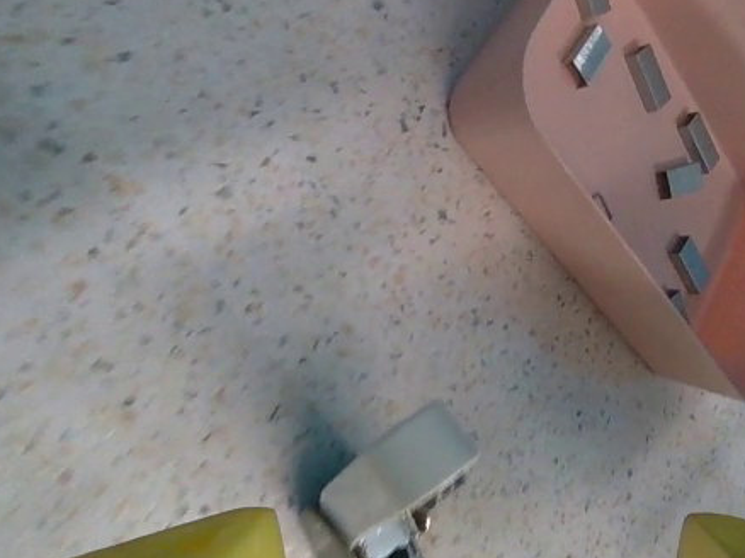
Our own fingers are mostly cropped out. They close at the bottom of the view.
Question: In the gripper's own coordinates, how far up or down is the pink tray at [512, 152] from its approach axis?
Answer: The gripper should go 2.2cm up.

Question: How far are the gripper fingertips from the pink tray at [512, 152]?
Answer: 13.7cm, roughly.

